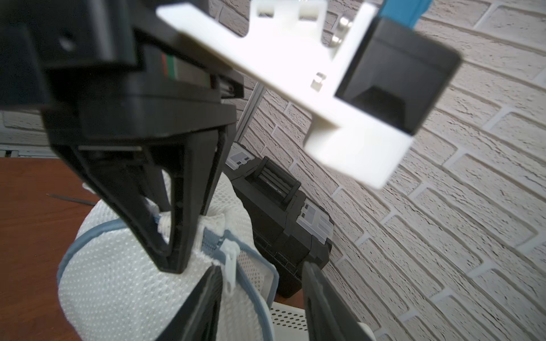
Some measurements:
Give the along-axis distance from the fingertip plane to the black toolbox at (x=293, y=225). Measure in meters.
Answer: 0.280m forward.
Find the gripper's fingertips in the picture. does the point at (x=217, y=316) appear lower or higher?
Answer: Lower.
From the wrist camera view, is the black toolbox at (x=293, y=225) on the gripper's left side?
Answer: no
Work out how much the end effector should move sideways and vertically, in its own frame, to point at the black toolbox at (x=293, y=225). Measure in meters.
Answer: 0.066m right, 0.224m down.
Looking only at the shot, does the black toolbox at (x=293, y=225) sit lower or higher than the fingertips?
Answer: Higher.
